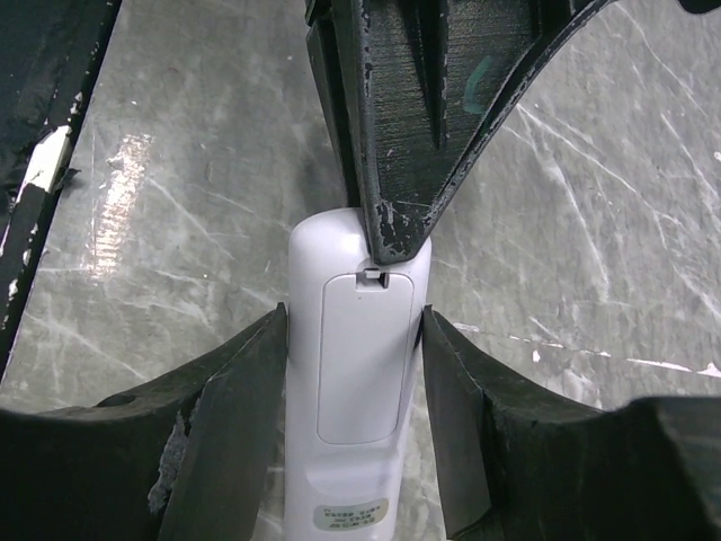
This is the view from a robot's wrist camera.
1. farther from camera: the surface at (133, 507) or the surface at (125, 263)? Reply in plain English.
From the camera's viewpoint, the farther of the surface at (133, 507) and the surface at (125, 263) is the surface at (125, 263).
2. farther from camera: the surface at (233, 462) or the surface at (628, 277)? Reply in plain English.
From the camera's viewpoint, the farther of the surface at (233, 462) and the surface at (628, 277) is the surface at (628, 277).
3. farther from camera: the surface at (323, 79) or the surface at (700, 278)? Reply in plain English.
From the camera's viewpoint, the farther of the surface at (323, 79) and the surface at (700, 278) is the surface at (700, 278).
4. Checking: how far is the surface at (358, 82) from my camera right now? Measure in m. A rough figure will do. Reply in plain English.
In this image, the depth of the surface at (358, 82) is roughly 0.11 m.
